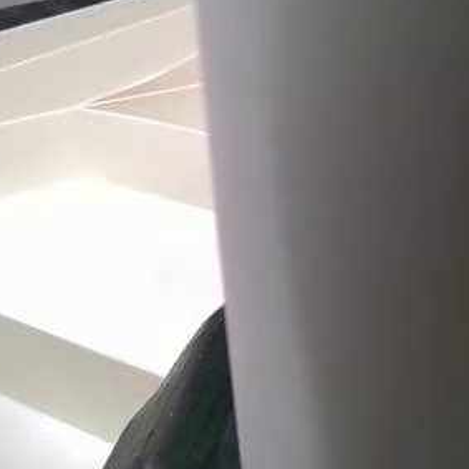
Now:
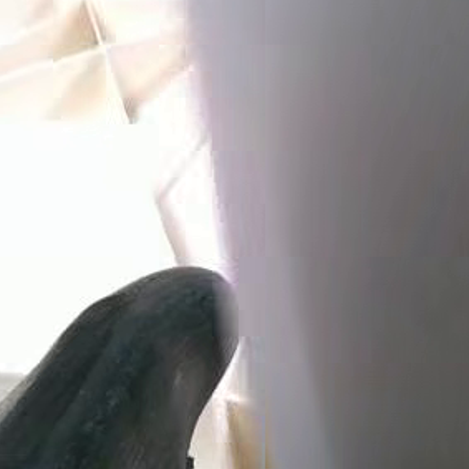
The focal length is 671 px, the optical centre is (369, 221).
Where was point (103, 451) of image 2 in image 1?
on the gripper
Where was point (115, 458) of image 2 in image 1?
on the gripper
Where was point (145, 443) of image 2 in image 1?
on the gripper
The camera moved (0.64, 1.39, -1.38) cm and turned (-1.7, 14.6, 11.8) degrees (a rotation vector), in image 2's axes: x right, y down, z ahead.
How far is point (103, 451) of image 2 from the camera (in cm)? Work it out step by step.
In image 1: it moves with the camera, so can't triangulate
Depth ≈ 6.2 cm
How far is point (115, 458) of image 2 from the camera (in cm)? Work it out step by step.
In image 1: it moves with the camera, so can't triangulate
Depth ≈ 6.3 cm
